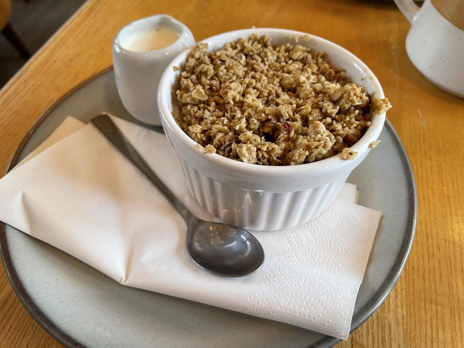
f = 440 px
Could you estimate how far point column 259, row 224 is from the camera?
22.7 cm
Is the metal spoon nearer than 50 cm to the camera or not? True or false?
true
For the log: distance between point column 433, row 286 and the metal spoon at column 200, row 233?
11.8 cm
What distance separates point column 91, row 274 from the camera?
21.7 cm
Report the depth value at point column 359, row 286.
20.4 cm
